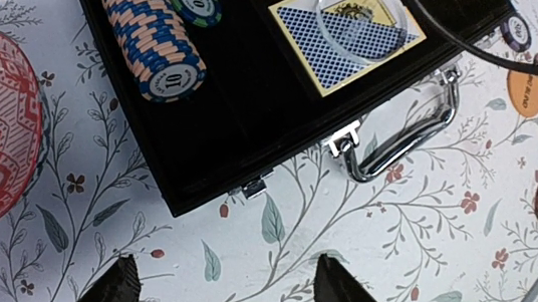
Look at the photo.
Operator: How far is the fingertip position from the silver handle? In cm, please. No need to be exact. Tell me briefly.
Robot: 12 centimeters, roughly.
